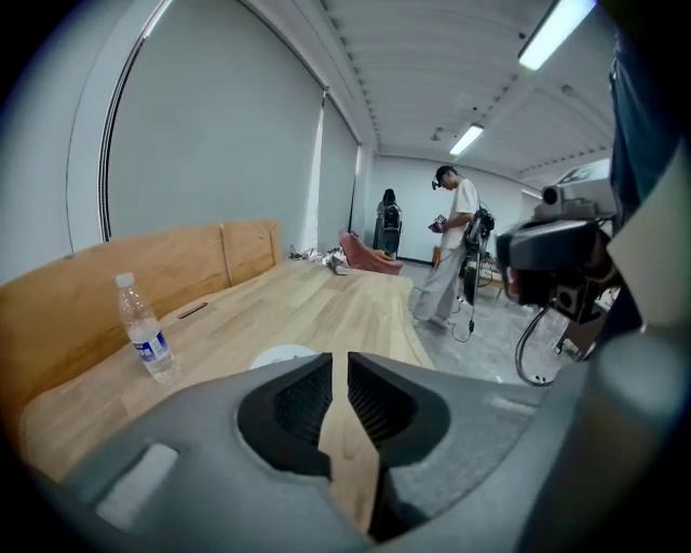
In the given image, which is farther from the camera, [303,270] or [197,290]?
[303,270]

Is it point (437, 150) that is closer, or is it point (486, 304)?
point (486, 304)

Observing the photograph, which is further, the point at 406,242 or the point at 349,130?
the point at 406,242

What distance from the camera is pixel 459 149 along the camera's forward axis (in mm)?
2244

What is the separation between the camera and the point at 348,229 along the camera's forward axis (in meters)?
3.636

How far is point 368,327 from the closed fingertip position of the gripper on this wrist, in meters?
0.375

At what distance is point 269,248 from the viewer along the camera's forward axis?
89.6 centimetres

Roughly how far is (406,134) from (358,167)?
1320mm

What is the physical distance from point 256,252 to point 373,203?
396.9cm

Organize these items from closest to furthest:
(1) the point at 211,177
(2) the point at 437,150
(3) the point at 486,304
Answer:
(1) the point at 211,177
(3) the point at 486,304
(2) the point at 437,150

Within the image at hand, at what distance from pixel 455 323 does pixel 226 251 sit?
2263 mm

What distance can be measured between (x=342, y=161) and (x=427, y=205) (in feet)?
8.378

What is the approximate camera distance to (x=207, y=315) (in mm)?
423

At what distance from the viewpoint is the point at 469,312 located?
1.924 metres

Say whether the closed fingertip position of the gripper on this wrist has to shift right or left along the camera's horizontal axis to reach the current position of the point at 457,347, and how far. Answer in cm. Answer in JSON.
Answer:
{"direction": "right", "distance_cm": 110.0}

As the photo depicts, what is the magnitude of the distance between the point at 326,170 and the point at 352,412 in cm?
242.2

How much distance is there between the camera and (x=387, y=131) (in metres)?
2.788

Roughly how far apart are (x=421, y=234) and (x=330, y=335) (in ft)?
14.245

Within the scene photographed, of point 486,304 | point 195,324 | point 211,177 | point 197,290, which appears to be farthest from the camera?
point 486,304

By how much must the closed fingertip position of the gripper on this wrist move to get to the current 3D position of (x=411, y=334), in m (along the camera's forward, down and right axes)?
(0.332, 0.124, 0.191)

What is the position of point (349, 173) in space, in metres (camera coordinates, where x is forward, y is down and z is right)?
(2.884, -1.970, 0.103)

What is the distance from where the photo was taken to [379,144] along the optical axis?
11.608 ft

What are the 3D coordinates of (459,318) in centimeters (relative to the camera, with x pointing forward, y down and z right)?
(181.5, 57.2, 149.3)

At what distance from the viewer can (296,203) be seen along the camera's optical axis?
1.508 metres

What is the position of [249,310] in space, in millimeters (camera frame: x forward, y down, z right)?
(487, 120, -309)

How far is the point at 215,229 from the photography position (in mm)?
546

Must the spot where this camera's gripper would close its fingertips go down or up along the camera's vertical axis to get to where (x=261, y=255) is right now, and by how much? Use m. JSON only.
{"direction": "up", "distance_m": 0.157}
